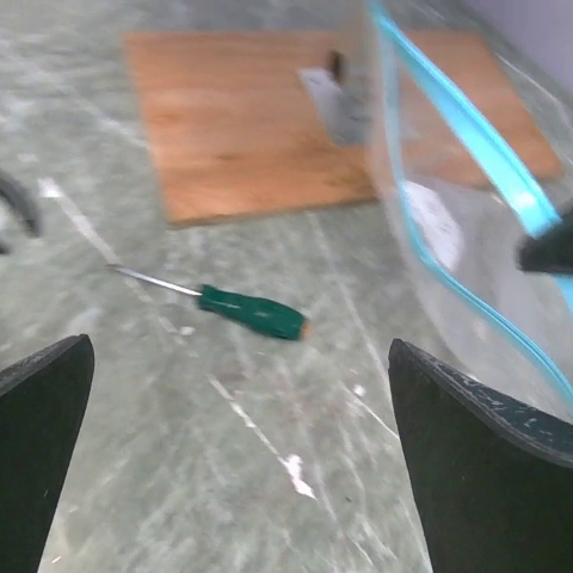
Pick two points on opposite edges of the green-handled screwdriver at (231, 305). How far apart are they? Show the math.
Real size ≈ 16.2 cm
Opposite edges: (109, 265), (307, 331)
Size in pixels = √((307 − 109)² + (331 − 265)²) = 209 px
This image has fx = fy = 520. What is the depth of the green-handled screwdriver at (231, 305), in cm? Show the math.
Distance from the camera = focal length × real size ÷ size in pixels = 520 × 16.2 ÷ 209 = 40.3 cm
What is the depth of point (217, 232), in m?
0.439
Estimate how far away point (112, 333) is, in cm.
38.0
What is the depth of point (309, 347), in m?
0.412
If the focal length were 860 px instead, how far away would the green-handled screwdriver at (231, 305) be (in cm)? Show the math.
Distance from the camera = focal length × real size ÷ size in pixels = 860 × 16.2 ÷ 209 = 66.7 cm
